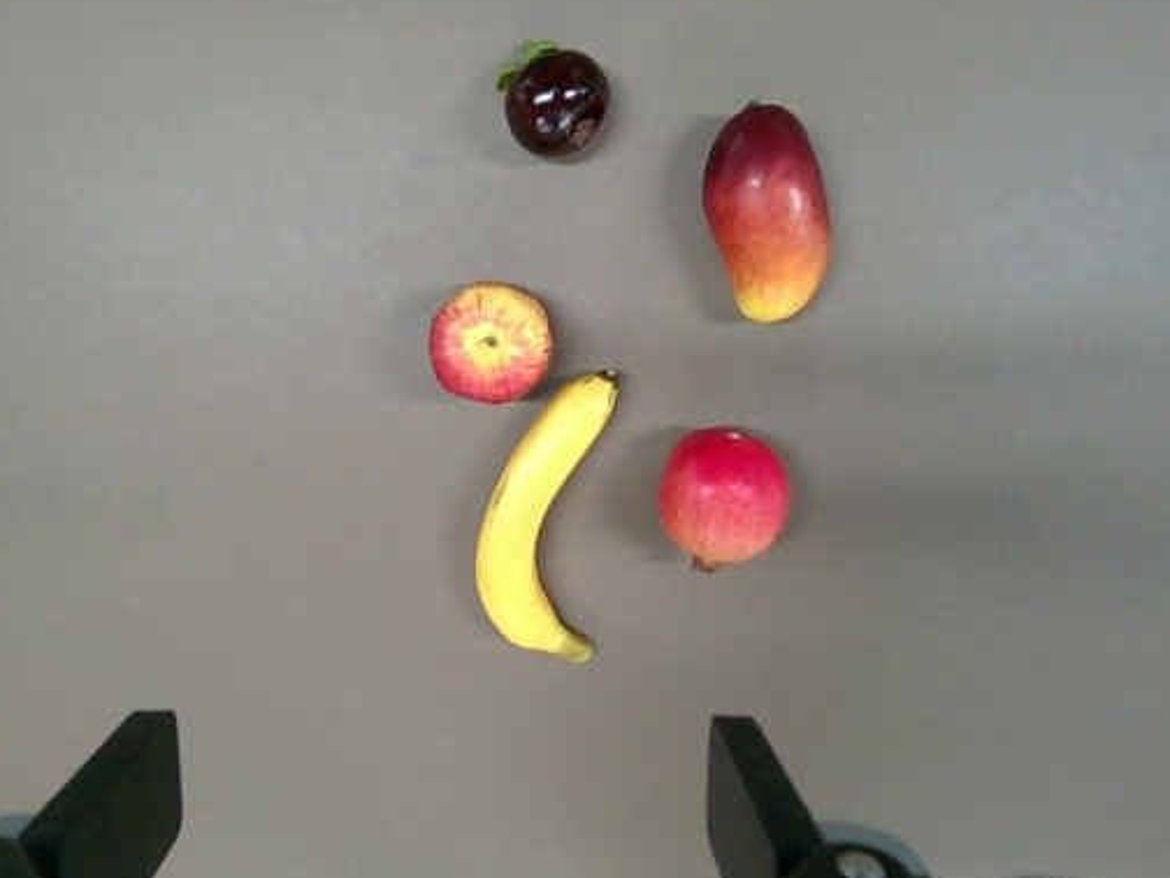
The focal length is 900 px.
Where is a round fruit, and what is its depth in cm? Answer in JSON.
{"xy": [555, 91], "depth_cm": 50.4}
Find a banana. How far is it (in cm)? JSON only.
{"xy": [509, 586], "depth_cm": 56.7}
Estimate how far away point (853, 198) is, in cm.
54.8
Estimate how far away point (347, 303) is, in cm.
58.5
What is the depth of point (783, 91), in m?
0.542
